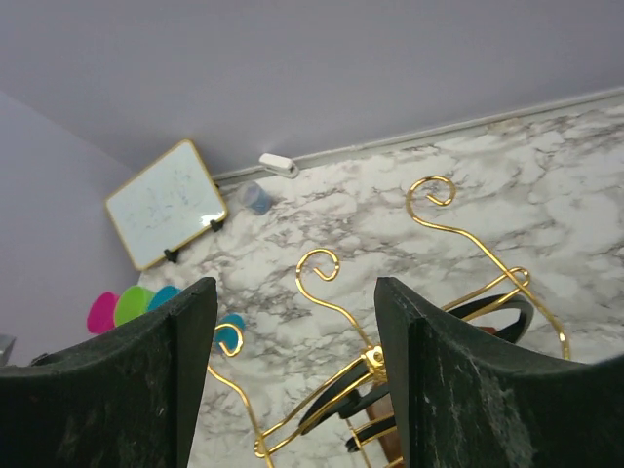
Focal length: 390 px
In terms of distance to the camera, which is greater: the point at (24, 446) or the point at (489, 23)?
The point at (489, 23) is further away.

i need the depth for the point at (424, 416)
9.0 centimetres.

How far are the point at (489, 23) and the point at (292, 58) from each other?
About 30.1 centimetres apart.

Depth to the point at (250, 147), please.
89.0 centimetres from the camera.

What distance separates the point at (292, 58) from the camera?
I'd say 63.5 centimetres.

